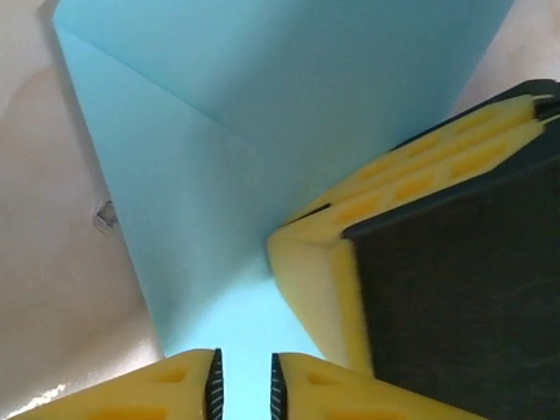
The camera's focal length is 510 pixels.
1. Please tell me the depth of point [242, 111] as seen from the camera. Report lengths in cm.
11.5 cm
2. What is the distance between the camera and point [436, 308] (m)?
0.083 m
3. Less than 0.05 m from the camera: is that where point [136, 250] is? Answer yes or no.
no
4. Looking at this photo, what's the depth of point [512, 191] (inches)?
2.8 in
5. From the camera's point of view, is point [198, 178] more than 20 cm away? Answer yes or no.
no
